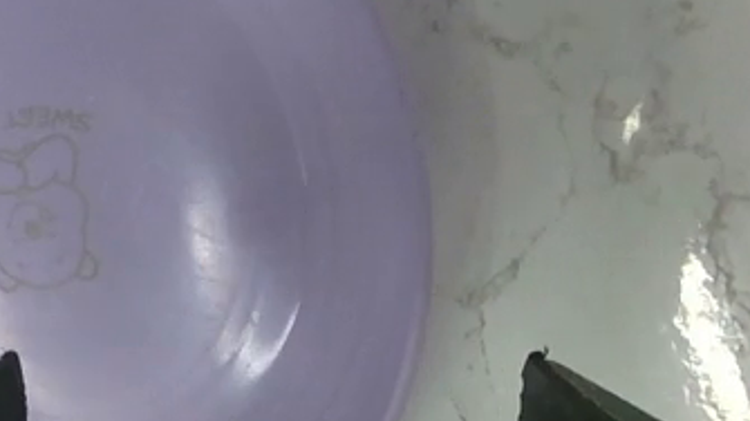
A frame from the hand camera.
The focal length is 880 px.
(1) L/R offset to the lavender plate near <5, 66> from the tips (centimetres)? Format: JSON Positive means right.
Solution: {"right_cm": -6.4}
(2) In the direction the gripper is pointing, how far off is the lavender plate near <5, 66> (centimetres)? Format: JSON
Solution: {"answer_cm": 9.1}
